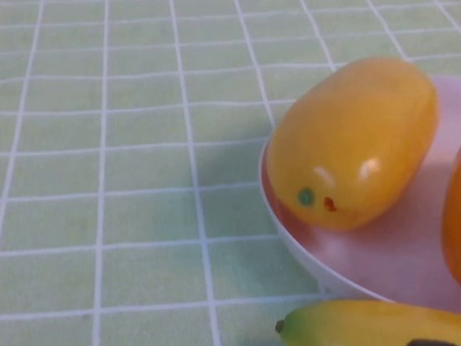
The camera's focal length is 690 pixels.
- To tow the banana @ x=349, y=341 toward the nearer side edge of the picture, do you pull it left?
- No.
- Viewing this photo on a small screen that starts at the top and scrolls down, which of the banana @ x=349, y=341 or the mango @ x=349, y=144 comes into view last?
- The banana.
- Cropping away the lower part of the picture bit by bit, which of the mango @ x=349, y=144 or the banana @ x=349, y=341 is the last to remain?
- The mango.
